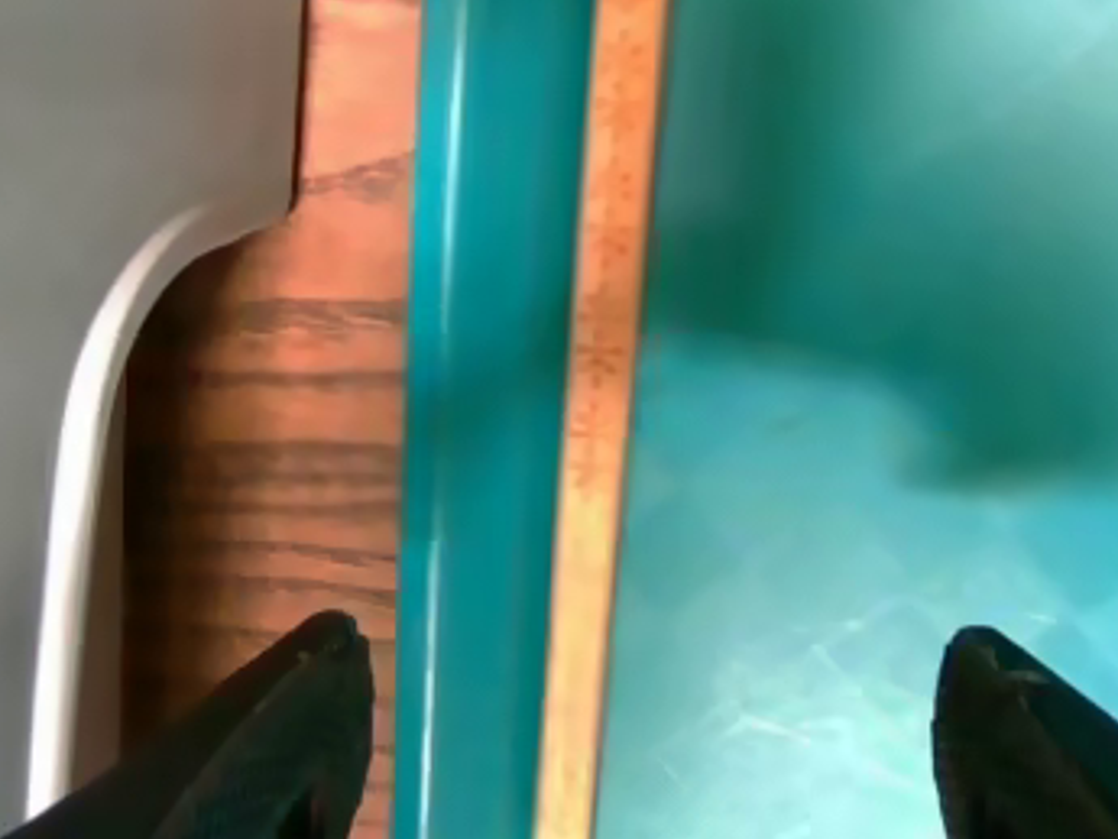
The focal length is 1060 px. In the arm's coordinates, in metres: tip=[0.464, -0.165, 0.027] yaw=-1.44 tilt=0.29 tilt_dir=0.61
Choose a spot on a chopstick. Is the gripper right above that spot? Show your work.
Chopstick: pixel (627, 199)
Spot straight below the gripper: (679, 559)
Gap right in the picture: about -0.006 m
Gap up in the picture: about 0.040 m
Picture right, in the arm's axes = (cos(yaw), sin(yaw)) = (cos(-1.44), sin(-1.44)) = (0.130, -0.991)
Picture up, in the arm's axes = (-sin(yaw), cos(yaw)) = (0.991, 0.130)
Move = gap right * picture right + gap up * picture up = -0.006 * (0.130, -0.991) + 0.040 * (0.991, 0.130) = (0.039, 0.011) m
New position = tip + move = (0.464, -0.165) + (0.039, 0.011) = (0.503, -0.154) m
Length of the move = sqrt(0.039^2 + 0.011^2) = 0.041 m
Lined up (within 0.02 m)? 0.041 >= 0.02, so no
